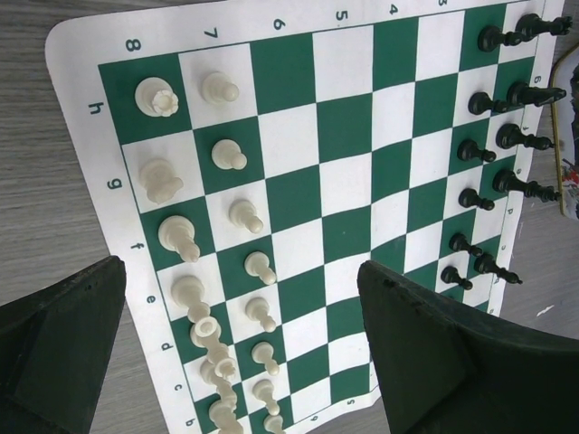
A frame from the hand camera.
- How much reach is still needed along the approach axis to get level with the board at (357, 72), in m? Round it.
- Along where the gripper points, the separation between its tips and the board at (357, 72) is 0.13 metres.
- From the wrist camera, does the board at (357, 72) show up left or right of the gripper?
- The board at (357, 72) is positioned to the gripper's right.
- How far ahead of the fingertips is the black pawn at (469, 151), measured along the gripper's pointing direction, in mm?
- Depth-wise, along the approach, the black pawn at (469, 151) lies in front of the fingers by 134 millimetres.
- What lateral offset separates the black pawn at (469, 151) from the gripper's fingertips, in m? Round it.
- The left/right displacement of the black pawn at (469, 151) relative to the tool tip is 0.16 metres to the right.
